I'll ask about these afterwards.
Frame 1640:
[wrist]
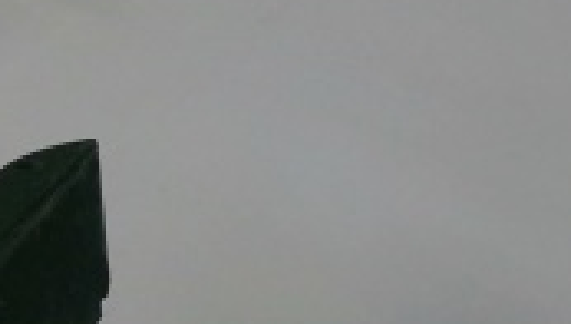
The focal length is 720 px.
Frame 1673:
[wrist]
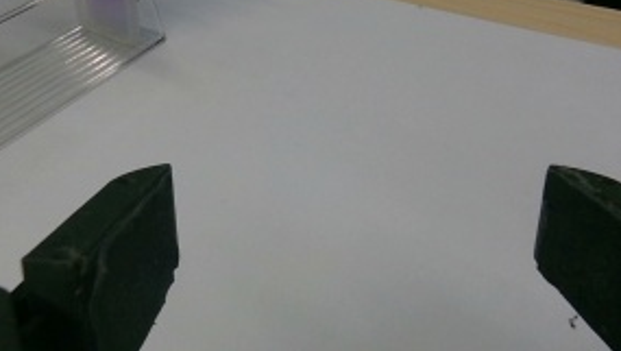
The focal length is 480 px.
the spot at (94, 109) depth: 13 in.
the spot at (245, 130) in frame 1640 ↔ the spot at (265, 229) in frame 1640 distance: 2 in.
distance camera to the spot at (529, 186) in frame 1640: 9 in.
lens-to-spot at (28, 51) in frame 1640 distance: 13 in.
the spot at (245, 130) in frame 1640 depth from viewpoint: 11 in.
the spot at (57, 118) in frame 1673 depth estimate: 13 in.
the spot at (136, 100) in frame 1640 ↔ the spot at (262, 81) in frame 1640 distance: 2 in.
